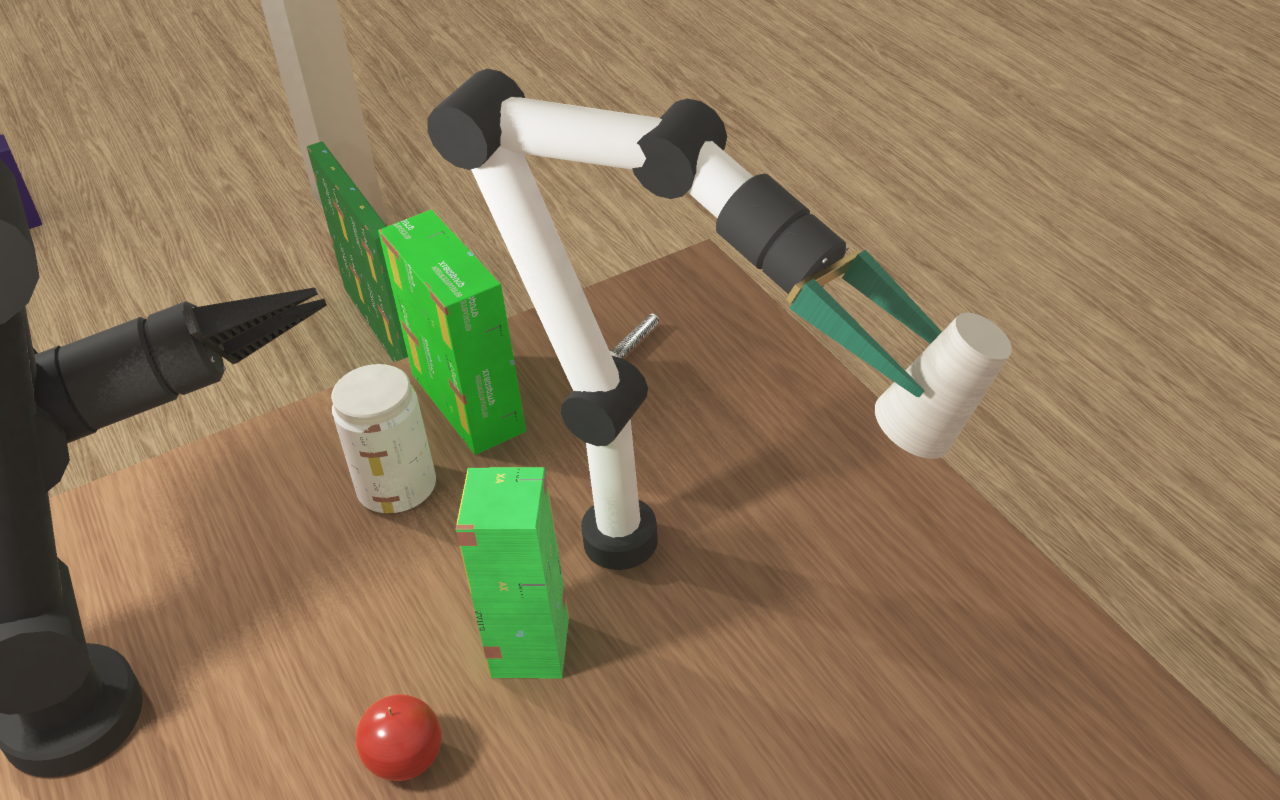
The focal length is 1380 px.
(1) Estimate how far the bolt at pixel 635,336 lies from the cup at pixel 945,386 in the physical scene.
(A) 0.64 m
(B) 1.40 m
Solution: A
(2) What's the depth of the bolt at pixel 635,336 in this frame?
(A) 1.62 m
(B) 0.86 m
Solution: A
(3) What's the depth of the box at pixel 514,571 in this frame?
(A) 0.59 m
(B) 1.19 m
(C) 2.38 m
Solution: B
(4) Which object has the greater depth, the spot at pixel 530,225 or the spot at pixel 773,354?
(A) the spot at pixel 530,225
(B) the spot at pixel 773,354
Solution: B
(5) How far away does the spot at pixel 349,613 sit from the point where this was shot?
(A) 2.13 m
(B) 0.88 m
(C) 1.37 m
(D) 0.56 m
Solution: C
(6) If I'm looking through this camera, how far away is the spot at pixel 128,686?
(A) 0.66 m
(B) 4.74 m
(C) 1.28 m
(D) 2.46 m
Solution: C
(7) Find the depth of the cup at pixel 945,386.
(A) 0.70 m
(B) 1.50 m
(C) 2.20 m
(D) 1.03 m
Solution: D
